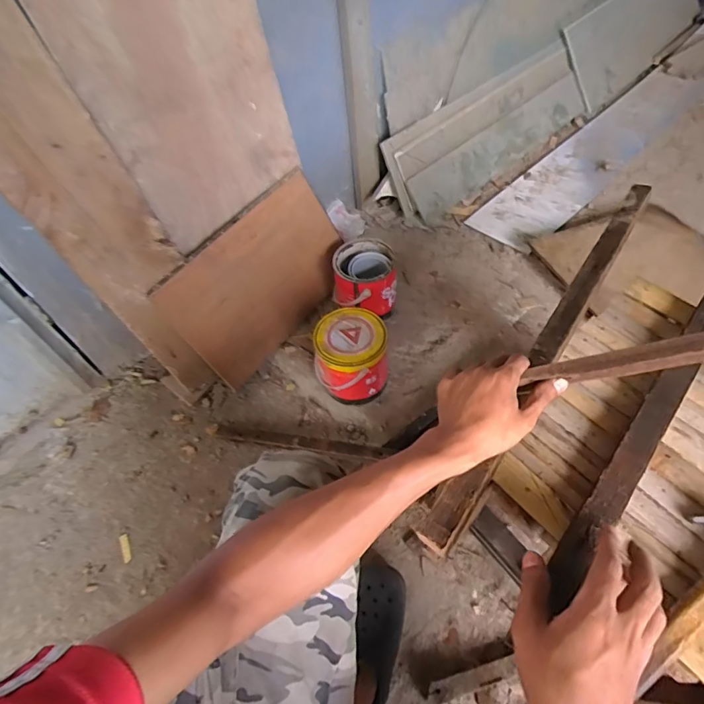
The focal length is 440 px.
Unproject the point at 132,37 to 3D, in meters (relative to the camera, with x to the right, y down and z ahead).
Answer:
(-0.373, -0.535, 0.747)

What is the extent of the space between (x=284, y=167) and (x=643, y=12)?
5.353 ft

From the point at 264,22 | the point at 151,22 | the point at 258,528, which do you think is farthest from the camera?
the point at 264,22

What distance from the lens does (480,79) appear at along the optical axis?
1343 millimetres

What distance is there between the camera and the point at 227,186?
37.62 inches

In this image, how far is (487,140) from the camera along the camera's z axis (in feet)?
4.57

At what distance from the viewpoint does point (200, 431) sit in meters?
1.00

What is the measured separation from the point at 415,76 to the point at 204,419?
1072mm

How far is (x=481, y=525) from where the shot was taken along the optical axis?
71.1cm

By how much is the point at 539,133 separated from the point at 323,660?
1.63 metres

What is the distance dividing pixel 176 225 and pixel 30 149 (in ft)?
0.85

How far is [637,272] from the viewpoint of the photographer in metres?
1.14

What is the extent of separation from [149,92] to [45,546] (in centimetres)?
88.6

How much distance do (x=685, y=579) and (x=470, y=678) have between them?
449 mm

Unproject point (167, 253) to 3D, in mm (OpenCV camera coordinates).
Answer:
(-352, -187, 836)

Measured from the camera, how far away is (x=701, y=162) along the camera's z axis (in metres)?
1.38

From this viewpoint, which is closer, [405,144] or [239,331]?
[239,331]

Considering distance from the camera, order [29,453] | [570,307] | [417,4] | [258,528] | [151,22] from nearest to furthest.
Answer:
1. [258,528]
2. [570,307]
3. [151,22]
4. [29,453]
5. [417,4]

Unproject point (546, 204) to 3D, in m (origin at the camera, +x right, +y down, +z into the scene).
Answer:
(0.582, -0.442, 1.310)

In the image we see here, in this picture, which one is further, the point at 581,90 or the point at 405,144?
the point at 581,90

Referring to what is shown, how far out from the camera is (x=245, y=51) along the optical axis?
0.88 m

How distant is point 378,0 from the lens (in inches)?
40.43

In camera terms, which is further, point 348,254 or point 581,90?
point 581,90
